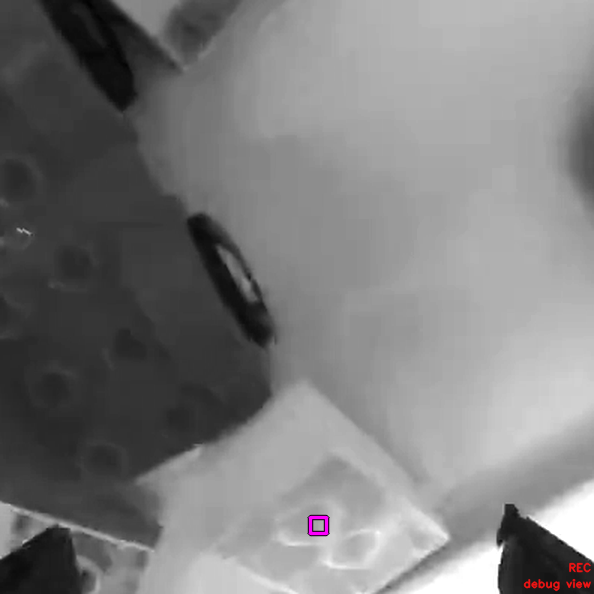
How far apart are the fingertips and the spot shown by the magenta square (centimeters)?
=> ~2 centimeters
